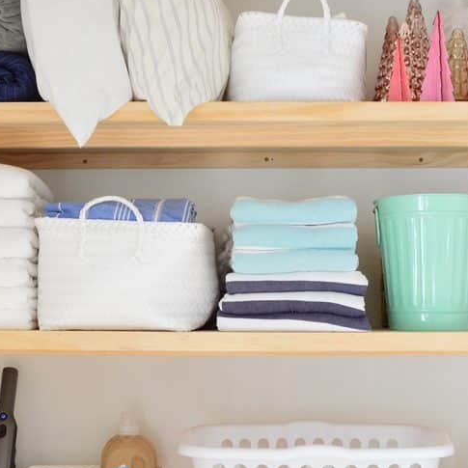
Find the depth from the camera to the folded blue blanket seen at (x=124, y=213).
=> 2.7 m.
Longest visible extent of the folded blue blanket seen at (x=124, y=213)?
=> 0.3 m.
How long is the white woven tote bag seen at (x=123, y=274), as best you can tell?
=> 0.4 m.
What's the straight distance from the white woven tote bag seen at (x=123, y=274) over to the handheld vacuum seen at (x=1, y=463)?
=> 0.6 m.
